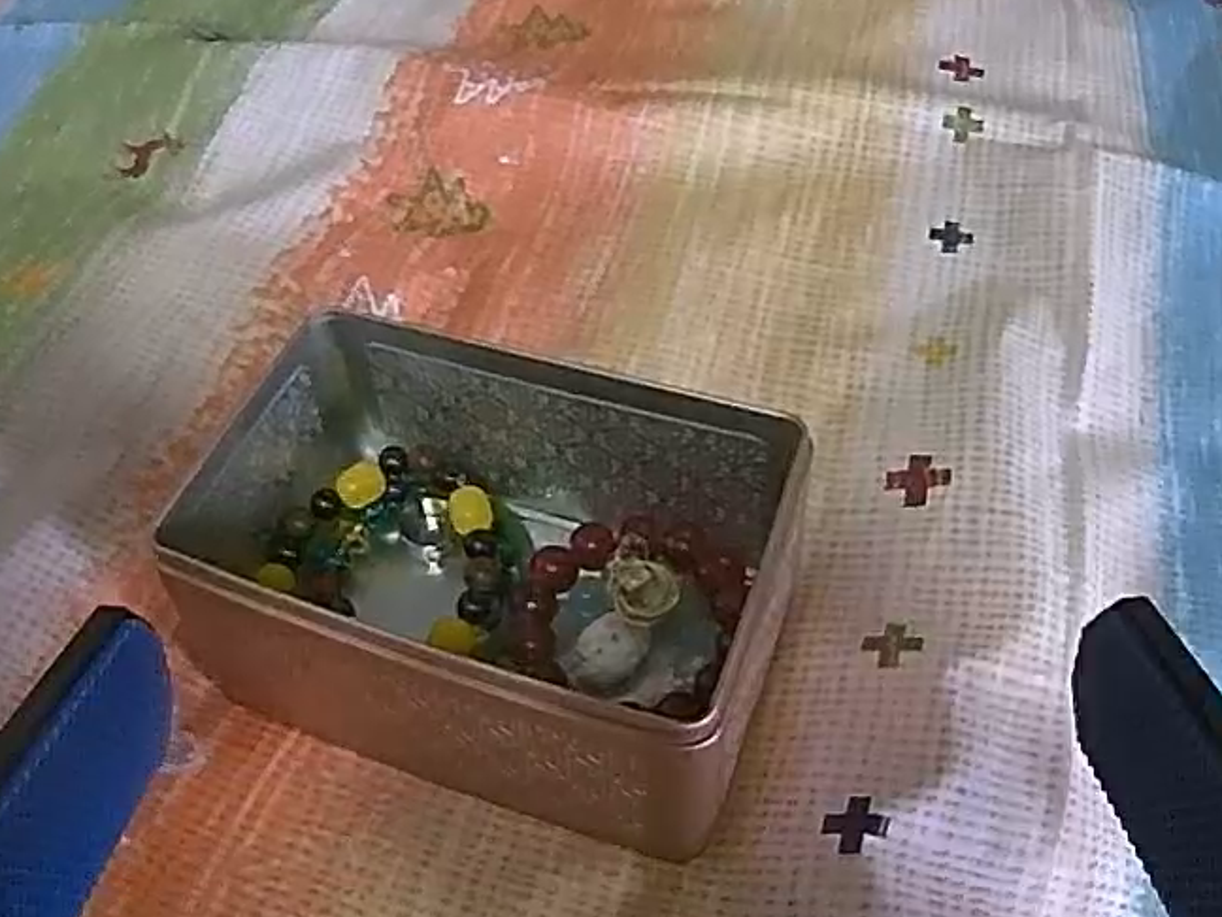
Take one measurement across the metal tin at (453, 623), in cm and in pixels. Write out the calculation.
Real size ~ 11.1 cm
Opposite edges: (408, 771), (536, 358)
Size in pixels = sqrt((536 - 408)**2 + (771 - 358)**2) = 432 px
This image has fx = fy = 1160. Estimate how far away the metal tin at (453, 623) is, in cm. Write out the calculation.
Distance from the camera = focal length * real size / size in pixels = 1160 * 11.1 / 432 = 29.8 cm
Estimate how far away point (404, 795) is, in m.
0.276
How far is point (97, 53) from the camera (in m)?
0.517
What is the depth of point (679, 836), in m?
0.252
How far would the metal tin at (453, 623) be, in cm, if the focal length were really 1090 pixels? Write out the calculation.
Distance from the camera = focal length * real size / size in pixels = 1090 * 11.1 / 432 = 28.0 cm
